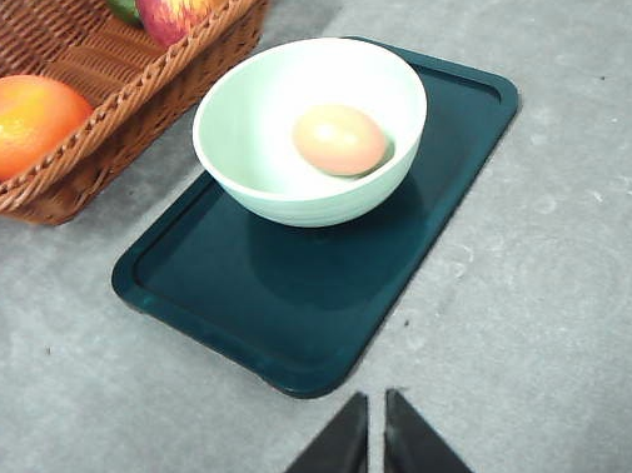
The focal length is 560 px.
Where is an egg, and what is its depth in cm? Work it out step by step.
Position in the image: (334, 137)
Opposite edges: (324, 170), (355, 108)
Span in pixels = √((355 − 324)² + (170 − 108)²) = 69 px
Actual span ≈ 4.5 cm
Depth = focal length × actual span ÷ span in pixels = 560 × 4.5 ÷ 69 = 36.5 cm
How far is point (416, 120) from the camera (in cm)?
31.7
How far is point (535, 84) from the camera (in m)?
0.409
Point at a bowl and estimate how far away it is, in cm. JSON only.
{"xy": [245, 118], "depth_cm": 35.6}
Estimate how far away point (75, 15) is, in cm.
46.8
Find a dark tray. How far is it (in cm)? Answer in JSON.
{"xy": [290, 300], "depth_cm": 32.3}
